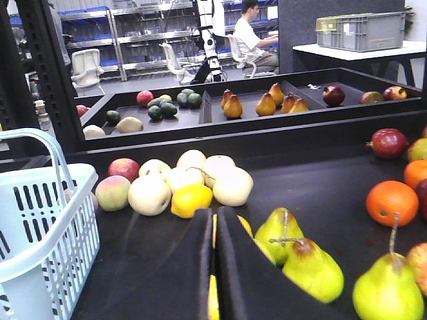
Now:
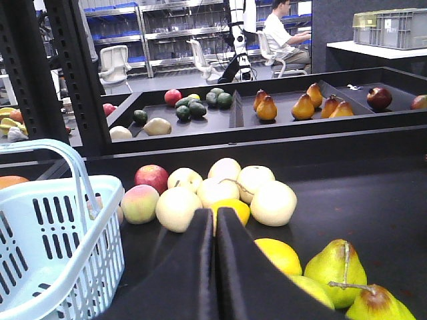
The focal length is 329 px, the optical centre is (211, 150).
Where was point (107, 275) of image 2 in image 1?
[84, 249]
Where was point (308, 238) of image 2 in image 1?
[262, 214]
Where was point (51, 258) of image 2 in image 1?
[31, 241]
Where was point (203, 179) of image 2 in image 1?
[171, 168]
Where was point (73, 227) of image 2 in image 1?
[52, 211]
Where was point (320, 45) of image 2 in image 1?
[287, 48]
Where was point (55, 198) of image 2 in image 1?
[34, 185]
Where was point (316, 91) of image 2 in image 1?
[278, 90]
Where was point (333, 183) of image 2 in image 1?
[288, 169]
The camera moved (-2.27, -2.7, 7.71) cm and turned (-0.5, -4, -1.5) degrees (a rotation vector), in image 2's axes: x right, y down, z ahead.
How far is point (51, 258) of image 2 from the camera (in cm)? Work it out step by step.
Same point in image 1: (31, 241)
Lens distortion: small
Without the rotation = (31, 241) rotated by (0.5, 4, 1.5) degrees = (58, 231)
Shift in y = 231 - 258 = -27 px
Pixels from centre = 231 - 150 = 81 px
Depth = (focal length * move down - pixels from centre * move ahead) / shift = (329 * (-2.7) - 81 * 7.71) / (-27) = (-888.3 - 624.51) / (-27) = -1512.81 / (-27) = 56.0 cm
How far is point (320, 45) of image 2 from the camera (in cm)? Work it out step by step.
Same point in image 1: (287, 48)
Lens distortion: small
Without the rotation = (287, 48) rotated by (0.5, 4, 1.5) degrees = (315, 45)
Shift in x = 315 - 320 = -5 px, too small to triangulate
Depth by eye ≈ 294.3 cm
